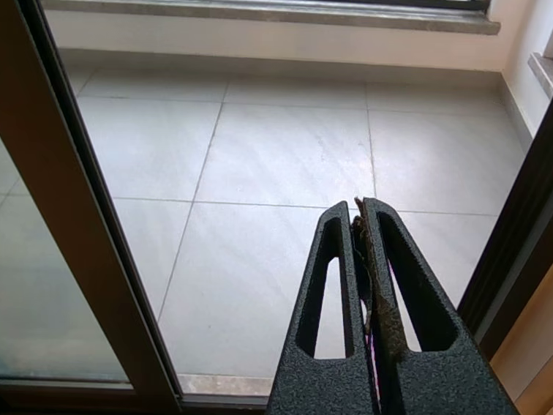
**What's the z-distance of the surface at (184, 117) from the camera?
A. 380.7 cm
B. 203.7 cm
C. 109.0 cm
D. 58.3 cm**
B. 203.7 cm

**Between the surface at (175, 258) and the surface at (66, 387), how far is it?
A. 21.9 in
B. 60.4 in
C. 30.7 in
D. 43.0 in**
A. 21.9 in

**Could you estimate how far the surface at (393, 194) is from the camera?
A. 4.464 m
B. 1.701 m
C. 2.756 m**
B. 1.701 m

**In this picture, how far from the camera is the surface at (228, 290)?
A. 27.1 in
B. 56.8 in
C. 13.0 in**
B. 56.8 in

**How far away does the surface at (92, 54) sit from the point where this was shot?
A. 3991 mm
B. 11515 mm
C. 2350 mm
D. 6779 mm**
C. 2350 mm

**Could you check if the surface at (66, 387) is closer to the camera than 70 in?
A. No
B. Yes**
B. Yes

